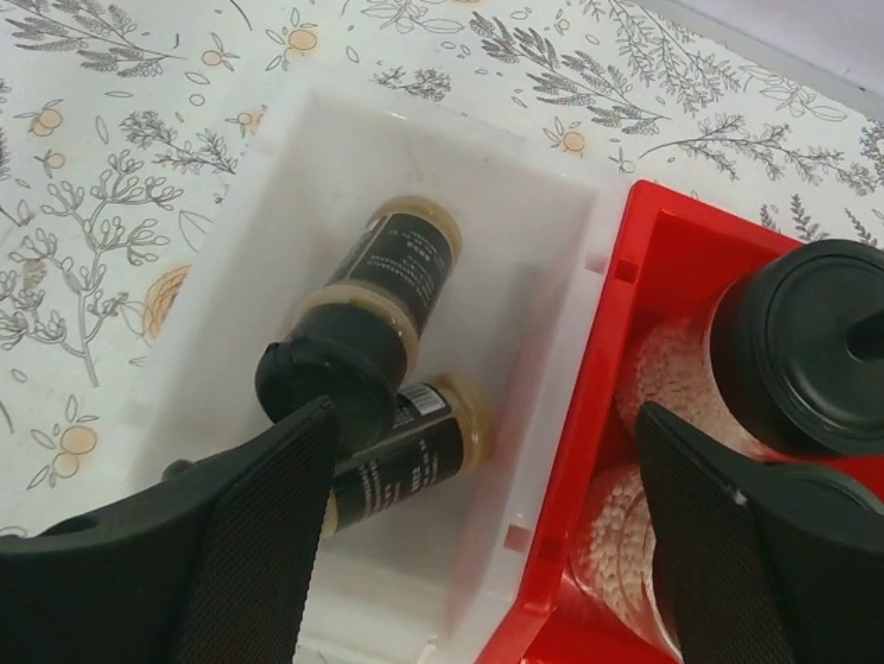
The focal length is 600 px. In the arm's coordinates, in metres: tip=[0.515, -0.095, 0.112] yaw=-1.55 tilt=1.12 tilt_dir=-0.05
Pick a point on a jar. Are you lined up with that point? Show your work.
Jar: pixel (784, 370)
Going straight down, the gripper lands at: (463, 432)
Gap right in the picture: about 0.078 m
Gap up in the picture: about 0.011 m
Picture right, in the arm's axes = (cos(yaw), sin(yaw)) = (cos(-1.55), sin(-1.55)) = (0.021, -1.000)
Picture up, in the arm's axes = (-sin(yaw), cos(yaw)) = (1.000, 0.021)
Move = gap right * picture right + gap up * picture up = 0.078 * (0.021, -1.000) + 0.011 * (1.000, 0.021) = (0.013, -0.078) m
Goal = tip + move = (0.515, -0.095) + (0.013, -0.078) = (0.528, -0.173) m
Length of the move = sqrt(0.013^2 + (-0.078)^2) = 0.079 m
Lined up (within 0.02 m)? 0.079 >= 0.02, so no
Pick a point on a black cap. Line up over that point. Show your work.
Black cap: pixel (828, 405)
Going straight down, the gripper lands at: (463, 432)
Gap right in the picture: about 0.089 m
Gap up in the picture: about 0.002 m
Picture right, in the arm's axes = (cos(yaw), sin(yaw)) = (cos(-1.55), sin(-1.55)) = (0.021, -1.000)
Picture up, in the arm's axes = (-sin(yaw), cos(yaw)) = (1.000, 0.021)
Move = gap right * picture right + gap up * picture up = 0.089 * (0.021, -1.000) + 0.002 * (1.000, 0.021) = (0.004, -0.089) m
Goal = tip + move = (0.515, -0.095) + (0.004, -0.089) = (0.519, -0.184) m
Length of the move = sqrt(0.004^2 + (-0.089)^2) = 0.089 m
Lined up already (within 0.02 m)? 0.089 >= 0.02, so no
